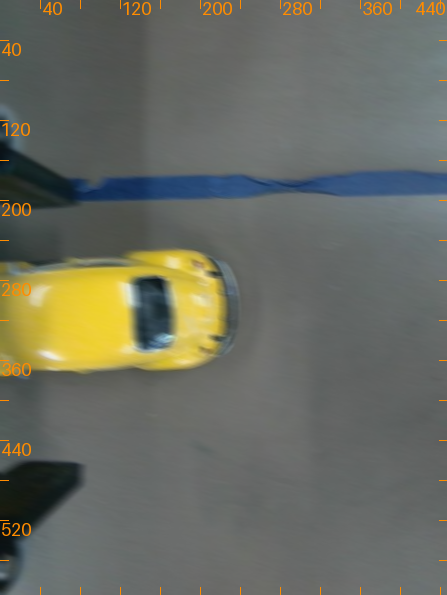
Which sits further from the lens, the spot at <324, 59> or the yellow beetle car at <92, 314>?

the spot at <324, 59>

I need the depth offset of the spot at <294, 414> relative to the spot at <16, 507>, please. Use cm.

The spot at <294, 414> is 7.3 centimetres farther back.

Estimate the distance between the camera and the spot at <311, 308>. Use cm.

Approximately 18.3 centimetres.

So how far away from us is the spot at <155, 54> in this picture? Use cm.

It's 18.6 centimetres away.

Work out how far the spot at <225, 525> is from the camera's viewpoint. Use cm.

Maybe 19.1 centimetres.

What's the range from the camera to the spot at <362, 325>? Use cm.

About 18.1 centimetres from the camera.

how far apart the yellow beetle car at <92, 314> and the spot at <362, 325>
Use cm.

Roughly 10.8 centimetres.

